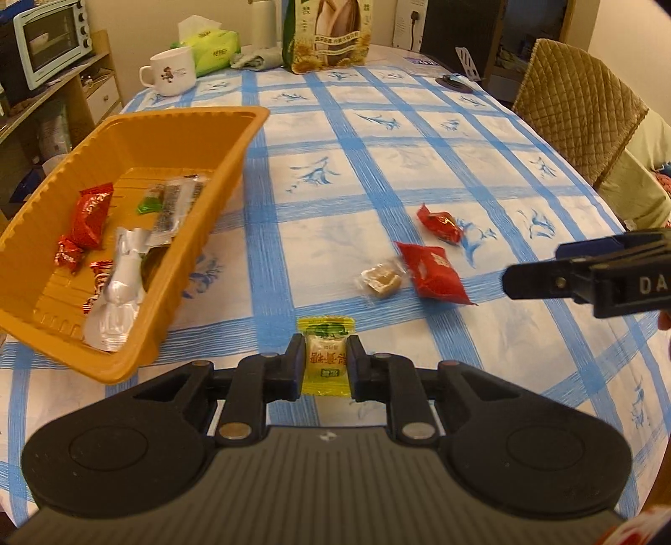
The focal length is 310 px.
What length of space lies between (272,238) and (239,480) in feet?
0.718

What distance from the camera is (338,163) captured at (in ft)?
1.067

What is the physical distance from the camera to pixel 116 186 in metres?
0.293

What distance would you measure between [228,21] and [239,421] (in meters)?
1.353

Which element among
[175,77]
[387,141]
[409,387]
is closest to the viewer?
[409,387]

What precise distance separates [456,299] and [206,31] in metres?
0.708

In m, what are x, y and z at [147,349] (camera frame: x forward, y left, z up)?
(0.162, 0.108, -0.051)

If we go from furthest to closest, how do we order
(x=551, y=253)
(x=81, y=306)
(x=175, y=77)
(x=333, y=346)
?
1. (x=175, y=77)
2. (x=551, y=253)
3. (x=81, y=306)
4. (x=333, y=346)

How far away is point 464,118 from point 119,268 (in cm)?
51.8

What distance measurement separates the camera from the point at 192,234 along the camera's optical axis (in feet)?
0.555

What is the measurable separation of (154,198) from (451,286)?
26.9 centimetres

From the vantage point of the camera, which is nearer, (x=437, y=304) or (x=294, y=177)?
(x=437, y=304)

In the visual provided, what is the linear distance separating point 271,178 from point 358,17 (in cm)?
45.9

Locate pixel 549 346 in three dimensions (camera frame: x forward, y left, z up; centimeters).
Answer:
(19.9, -17.9, -6.5)

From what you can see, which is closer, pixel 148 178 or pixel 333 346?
pixel 333 346

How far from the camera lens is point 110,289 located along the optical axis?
7.07 inches

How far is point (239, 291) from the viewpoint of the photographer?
0.220m

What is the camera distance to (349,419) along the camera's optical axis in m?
0.169

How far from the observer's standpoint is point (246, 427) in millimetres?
61

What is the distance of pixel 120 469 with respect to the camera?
0.132 ft

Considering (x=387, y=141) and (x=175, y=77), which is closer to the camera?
(x=387, y=141)

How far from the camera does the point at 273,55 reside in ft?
1.708

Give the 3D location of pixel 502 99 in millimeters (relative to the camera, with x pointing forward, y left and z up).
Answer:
(2612, -1874, 1766)
